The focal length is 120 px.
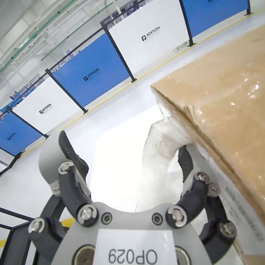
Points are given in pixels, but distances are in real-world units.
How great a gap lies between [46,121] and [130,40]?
281.5cm

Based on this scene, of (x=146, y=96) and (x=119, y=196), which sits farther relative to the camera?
(x=146, y=96)

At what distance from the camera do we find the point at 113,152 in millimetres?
377

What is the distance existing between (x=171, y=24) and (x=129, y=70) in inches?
47.69

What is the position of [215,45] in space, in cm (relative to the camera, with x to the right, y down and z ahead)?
(148.0, -154.7, 206.3)

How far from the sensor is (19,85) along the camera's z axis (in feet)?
19.138

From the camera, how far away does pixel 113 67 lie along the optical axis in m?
2.642

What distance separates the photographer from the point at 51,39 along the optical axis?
592.1 cm

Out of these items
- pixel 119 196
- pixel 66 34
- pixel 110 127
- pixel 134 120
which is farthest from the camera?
pixel 66 34

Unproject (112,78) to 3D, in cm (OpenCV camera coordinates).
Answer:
(-45.3, -125.4, 276.8)

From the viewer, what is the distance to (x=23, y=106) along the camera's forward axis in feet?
9.063

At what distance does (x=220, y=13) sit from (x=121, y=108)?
9.610ft

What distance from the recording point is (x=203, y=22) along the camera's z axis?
2.396 meters

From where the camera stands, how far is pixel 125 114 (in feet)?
6.463

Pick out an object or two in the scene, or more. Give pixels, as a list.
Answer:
- white crumpled scrap (161, 140)

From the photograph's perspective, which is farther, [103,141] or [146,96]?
[146,96]

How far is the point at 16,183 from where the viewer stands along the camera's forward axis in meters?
2.332

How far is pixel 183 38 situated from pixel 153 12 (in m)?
0.833
